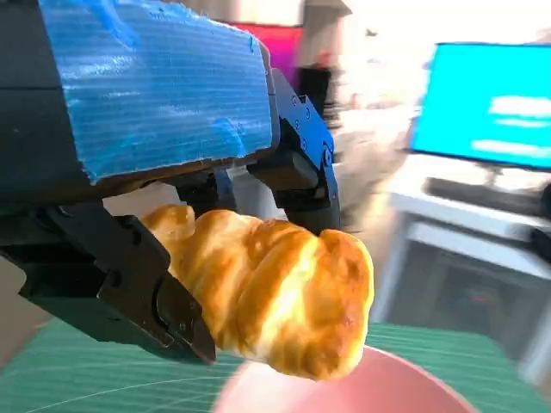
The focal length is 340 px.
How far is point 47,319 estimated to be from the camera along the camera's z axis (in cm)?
38.8

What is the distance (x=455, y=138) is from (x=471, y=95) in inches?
5.13

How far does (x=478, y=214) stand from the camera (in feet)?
3.02

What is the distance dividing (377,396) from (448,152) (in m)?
0.97

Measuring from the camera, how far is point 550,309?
99.1 centimetres

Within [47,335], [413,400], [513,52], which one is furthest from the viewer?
[513,52]

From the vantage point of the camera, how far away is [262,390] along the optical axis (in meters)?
0.26

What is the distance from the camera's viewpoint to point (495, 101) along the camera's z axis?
0.97m

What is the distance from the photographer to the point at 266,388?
10.18 inches

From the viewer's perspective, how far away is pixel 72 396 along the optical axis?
305 mm

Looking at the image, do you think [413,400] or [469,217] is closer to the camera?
[413,400]

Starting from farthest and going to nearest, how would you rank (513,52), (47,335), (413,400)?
(513,52)
(47,335)
(413,400)

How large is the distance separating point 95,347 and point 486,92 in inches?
44.63

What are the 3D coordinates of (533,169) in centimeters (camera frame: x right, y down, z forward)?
(75.9, -11.4, 97.9)

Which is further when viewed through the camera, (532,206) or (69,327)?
(532,206)

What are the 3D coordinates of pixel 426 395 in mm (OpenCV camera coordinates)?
(122, 150, 269)

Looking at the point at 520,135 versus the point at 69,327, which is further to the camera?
the point at 520,135

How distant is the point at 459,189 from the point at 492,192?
0.10 metres

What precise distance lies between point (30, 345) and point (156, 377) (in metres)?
0.14

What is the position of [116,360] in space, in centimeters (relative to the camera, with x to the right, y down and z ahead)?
(-16.4, 15.9, 34.8)

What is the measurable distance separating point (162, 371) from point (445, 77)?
3.542 ft

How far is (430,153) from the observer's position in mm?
1093

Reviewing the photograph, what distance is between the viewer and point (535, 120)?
3.102 ft
